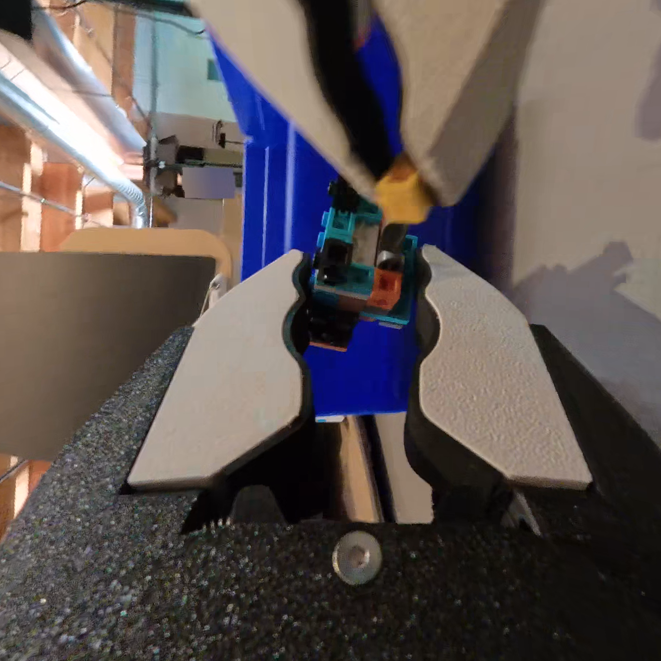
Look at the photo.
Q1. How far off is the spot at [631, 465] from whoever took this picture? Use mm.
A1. Looks like 63 mm.

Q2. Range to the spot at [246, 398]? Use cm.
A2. Maybe 7.9 cm.

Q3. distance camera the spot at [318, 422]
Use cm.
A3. I'd say 52.6 cm.

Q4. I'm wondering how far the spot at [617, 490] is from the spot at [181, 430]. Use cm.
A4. They're about 7.1 cm apart.

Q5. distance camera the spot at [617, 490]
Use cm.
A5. That's 6.1 cm.

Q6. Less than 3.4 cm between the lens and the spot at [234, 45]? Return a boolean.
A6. false

